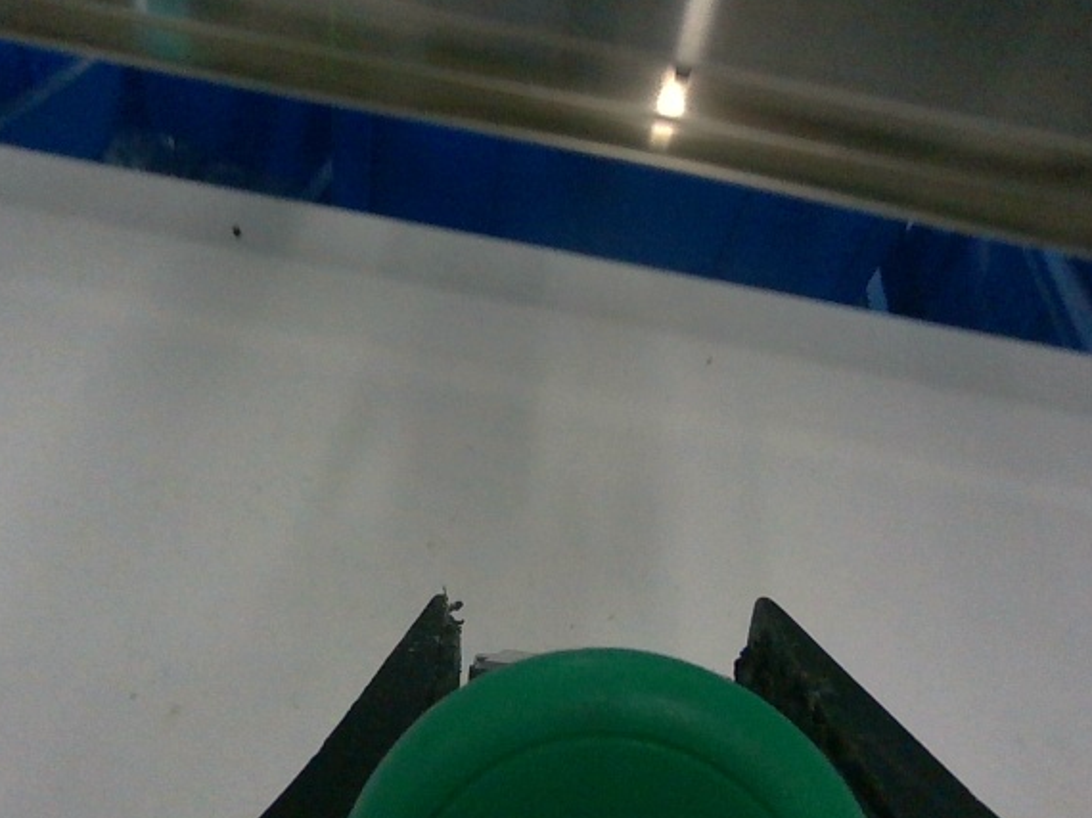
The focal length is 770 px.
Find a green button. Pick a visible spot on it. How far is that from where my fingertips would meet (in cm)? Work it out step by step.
Where the fingertips would meet: pixel (597, 621), depth ~ 10.1 cm
Green button: pixel (581, 769), depth ~ 6.1 cm
Ahead = object depth - fingertip depth = 6.1 - 10.1 = -4.0 cm
Right of the fingertips ~ -0.5 cm
Down from the fingertips ~ 0.3 cm
Total distance = sqrt(ahead**2 + right**2 + down**2) = sqrt((-4.0)**2 + (-0.5)**2 + 0.3**2) = 4.0 cm
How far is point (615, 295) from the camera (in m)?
0.333
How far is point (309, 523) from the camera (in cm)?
25.2
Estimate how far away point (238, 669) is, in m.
0.222
